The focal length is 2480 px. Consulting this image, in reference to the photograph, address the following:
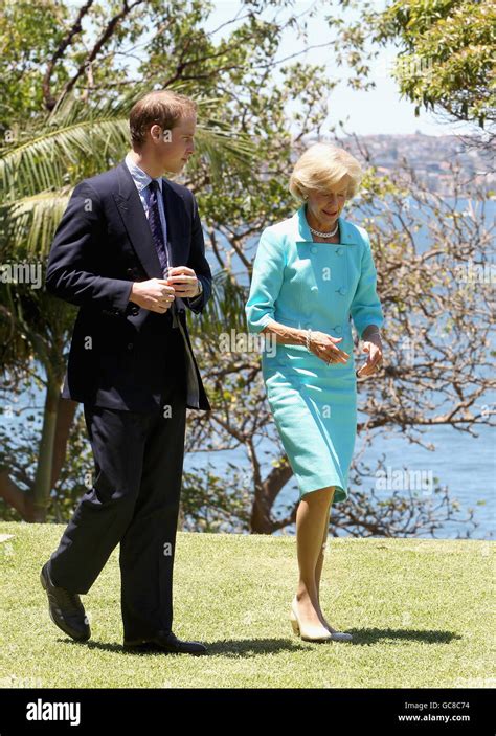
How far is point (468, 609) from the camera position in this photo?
11.1m

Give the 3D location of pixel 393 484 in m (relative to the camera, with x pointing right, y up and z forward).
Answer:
(1.69, -1.34, 28.67)

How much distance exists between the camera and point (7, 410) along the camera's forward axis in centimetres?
2612

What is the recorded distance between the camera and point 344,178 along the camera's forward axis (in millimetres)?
9711

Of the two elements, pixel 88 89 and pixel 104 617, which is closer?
pixel 104 617

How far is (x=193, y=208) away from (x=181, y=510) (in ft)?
69.0

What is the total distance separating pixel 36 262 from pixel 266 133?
7.76m

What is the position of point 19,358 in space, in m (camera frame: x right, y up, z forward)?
(-2.53, 0.10, 27.47)

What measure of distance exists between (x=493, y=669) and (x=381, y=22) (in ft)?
71.5

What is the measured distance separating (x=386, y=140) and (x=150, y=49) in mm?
4559

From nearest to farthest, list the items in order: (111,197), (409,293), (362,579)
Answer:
(111,197), (362,579), (409,293)

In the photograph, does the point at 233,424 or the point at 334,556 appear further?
the point at 233,424

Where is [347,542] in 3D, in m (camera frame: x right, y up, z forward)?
(0.57, -1.00, 14.20)

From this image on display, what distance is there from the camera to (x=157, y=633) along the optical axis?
367 inches

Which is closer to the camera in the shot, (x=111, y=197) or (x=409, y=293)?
(x=111, y=197)

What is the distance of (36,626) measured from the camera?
400 inches

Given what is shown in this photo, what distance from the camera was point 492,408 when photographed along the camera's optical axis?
2892 centimetres

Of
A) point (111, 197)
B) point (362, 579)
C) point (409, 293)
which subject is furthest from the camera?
point (409, 293)

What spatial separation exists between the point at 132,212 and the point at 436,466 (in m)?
54.3

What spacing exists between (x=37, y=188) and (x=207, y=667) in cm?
1630

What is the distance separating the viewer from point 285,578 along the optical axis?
40.6 feet

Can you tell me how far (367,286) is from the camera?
10352mm

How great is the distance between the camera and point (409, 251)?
28734mm
